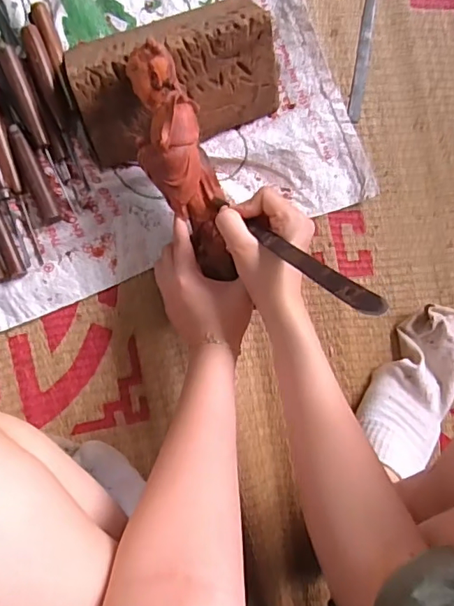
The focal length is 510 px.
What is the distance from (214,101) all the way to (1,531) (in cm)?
44.1

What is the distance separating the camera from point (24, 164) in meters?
0.53

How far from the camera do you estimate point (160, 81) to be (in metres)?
0.45

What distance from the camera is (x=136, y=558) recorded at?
0.933 ft

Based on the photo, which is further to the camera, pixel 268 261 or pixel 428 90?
pixel 428 90

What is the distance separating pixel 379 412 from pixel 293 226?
252mm

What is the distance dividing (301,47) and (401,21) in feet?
0.42

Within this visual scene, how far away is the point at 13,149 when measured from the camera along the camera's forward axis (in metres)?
0.53

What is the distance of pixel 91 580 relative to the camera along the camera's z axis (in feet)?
0.91

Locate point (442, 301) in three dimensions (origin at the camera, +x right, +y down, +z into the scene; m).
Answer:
(0.249, -0.002, 0.587)

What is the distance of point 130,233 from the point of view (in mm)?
550

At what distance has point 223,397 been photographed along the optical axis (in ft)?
1.33

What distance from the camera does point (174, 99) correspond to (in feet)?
1.42

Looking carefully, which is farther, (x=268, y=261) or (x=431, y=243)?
(x=431, y=243)

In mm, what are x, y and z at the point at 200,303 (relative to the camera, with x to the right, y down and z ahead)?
(-24, 1, 460)

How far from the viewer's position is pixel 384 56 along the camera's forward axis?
0.58m

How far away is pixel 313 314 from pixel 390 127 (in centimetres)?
23.2

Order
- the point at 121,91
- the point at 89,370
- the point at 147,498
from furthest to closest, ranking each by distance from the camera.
the point at 89,370 → the point at 121,91 → the point at 147,498

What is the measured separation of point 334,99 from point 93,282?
0.33 meters

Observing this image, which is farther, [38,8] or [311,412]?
[38,8]

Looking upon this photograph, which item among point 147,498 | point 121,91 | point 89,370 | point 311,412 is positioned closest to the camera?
point 147,498

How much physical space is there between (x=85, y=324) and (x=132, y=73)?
26.1cm

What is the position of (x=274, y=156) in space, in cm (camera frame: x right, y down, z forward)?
(5.2, -16.1, 55.3)
